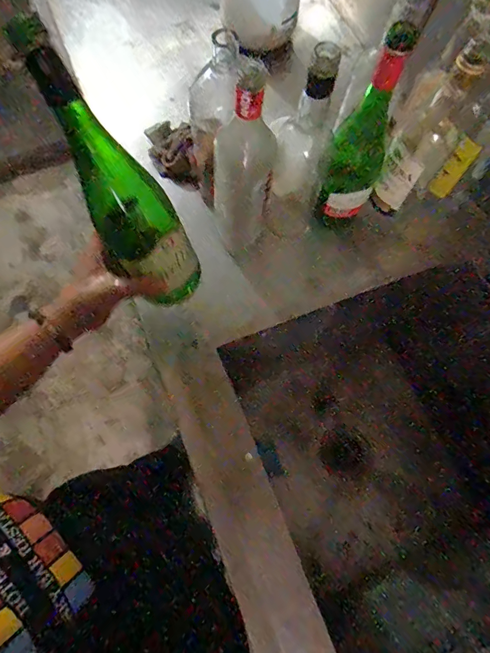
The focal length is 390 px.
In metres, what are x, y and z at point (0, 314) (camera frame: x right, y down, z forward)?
(-0.244, -0.012, 0.391)

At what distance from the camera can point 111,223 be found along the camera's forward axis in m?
0.416

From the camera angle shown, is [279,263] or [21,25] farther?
[279,263]

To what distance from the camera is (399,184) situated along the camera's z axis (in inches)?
22.84

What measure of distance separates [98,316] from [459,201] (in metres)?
0.540

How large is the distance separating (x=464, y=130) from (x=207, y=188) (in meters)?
0.377

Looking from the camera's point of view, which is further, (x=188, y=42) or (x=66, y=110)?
(x=188, y=42)

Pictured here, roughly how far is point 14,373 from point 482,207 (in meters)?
0.657

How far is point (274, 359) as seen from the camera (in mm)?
612

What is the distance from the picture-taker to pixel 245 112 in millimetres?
407

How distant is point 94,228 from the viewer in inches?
16.12

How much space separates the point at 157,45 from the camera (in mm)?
824

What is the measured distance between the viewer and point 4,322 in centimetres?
39.8

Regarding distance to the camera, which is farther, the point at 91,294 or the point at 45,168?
the point at 91,294

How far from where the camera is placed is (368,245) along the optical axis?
64.7 cm

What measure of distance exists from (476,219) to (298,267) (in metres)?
0.273

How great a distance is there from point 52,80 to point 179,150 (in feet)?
1.202

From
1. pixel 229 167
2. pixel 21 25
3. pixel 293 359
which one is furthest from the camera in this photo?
pixel 293 359

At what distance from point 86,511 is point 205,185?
1.557ft

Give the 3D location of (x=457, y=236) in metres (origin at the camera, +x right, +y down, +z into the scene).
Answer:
(0.328, -0.139, 0.605)

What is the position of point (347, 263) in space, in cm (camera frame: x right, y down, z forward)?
(17.2, -10.6, 66.1)

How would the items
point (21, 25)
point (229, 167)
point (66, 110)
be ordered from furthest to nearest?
point (229, 167) > point (66, 110) > point (21, 25)

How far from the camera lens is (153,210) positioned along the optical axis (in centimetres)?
43.1
